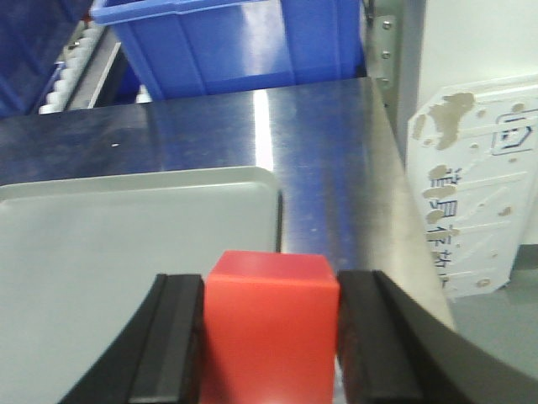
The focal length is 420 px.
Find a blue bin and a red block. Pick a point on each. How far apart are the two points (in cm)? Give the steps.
Blue bin: at (189, 48), depth ≈ 56.1 cm
Red block: at (271, 303), depth ≈ 9.9 cm
Offset across the image ≈ 24.0 cm
Depth offset = 56.1 − 9.9 = 46.2 cm
Distance = √(offset across the image² + depth offset²) = √(24.0² + 46.2²) = 52.1 cm
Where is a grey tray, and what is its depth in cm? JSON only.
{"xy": [87, 243], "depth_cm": 40.7}
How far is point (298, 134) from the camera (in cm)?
48.9
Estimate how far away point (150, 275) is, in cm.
36.6
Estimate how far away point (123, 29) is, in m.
0.54
